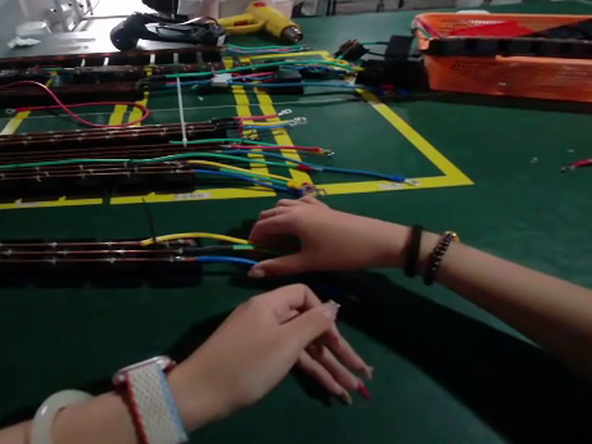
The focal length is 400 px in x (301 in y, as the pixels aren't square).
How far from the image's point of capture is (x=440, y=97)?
69.7cm

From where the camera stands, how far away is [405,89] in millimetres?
705

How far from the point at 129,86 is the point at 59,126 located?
6.57 inches

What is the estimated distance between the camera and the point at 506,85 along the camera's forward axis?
0.693 meters

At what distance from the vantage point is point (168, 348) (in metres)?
0.343

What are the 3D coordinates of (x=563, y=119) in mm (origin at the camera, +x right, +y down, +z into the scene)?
(384, -209, 680)

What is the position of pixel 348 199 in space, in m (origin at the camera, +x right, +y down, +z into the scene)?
(0.057, -0.036, 0.498)

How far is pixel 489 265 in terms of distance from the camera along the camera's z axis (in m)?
0.329

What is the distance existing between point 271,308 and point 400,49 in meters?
0.762

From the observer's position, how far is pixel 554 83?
68.6cm

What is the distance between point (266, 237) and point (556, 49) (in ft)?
1.956

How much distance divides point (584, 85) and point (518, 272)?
0.570 metres

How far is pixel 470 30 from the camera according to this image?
70.8 centimetres

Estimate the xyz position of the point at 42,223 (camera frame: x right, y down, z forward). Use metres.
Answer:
(-0.268, 0.011, 0.401)

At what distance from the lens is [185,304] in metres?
0.375

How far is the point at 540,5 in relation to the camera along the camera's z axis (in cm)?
302.2
